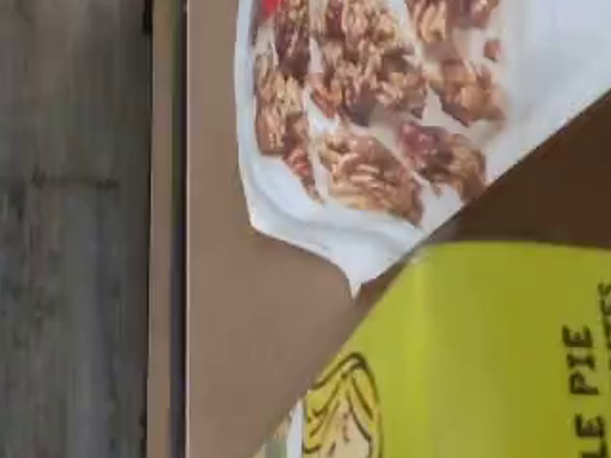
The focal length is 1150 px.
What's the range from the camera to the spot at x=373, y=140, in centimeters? Approx. 25.9 centimeters
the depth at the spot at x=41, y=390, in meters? Approx. 1.024 meters
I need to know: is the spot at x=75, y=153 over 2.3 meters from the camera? No
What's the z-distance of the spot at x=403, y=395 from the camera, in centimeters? Approx. 15.8 centimeters
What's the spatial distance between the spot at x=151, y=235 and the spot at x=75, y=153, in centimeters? Approx. 15.6 centimeters
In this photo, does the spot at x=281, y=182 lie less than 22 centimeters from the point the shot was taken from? No
